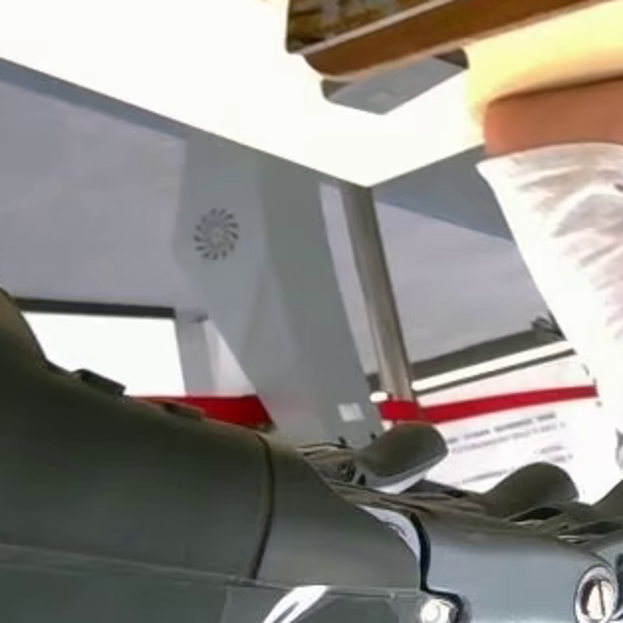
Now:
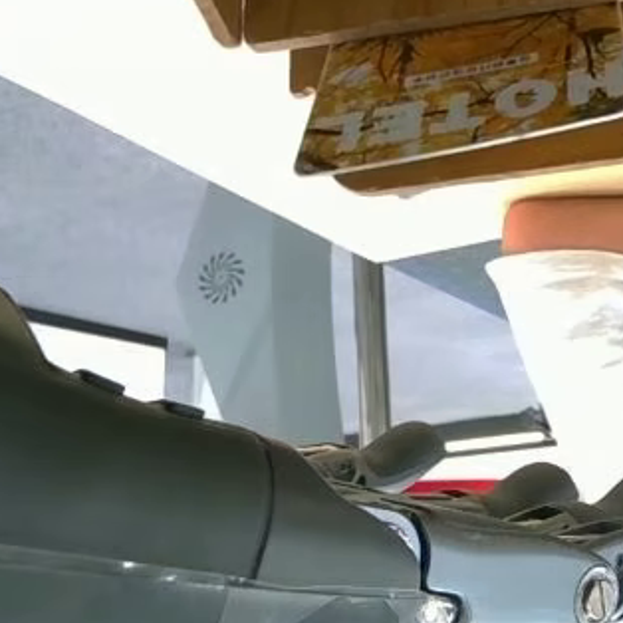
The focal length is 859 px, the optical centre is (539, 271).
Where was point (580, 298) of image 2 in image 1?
[568, 192]
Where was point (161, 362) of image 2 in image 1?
[172, 331]
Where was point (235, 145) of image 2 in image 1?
[207, 86]
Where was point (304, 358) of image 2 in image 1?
[311, 301]
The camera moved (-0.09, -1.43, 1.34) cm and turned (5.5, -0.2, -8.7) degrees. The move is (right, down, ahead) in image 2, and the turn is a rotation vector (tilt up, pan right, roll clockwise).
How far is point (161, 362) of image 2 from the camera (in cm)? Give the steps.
Same point in image 1: (172, 331)
Lens distortion: small
With the camera's turn undone = (172, 331) rotated by (-5.5, 0.2, 8.7) degrees = (161, 357)
Shift in y = 357 − 362 = -5 px, too small to triangulate
Depth by eye ≈ 352.0 cm
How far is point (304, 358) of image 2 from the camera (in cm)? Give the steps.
Same point in image 1: (311, 301)
Lens distortion: small
With the camera's turn undone = (311, 301) rotated by (-5.5, 0.2, 8.7) degrees = (305, 349)
Shift in y = 349 − 358 = -9 px, too small to triangulate
Depth by eye ≈ 145.5 cm
